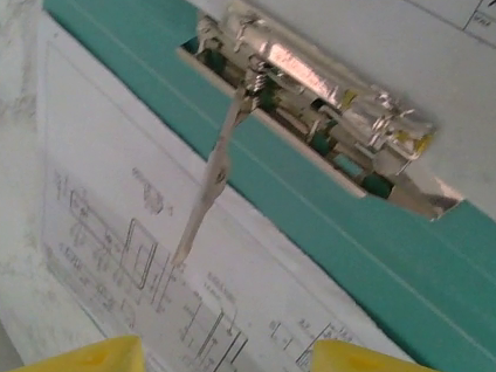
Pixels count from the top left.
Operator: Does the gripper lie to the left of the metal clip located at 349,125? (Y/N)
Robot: Y.
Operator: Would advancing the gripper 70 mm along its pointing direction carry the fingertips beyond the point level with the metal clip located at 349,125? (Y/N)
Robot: Y.
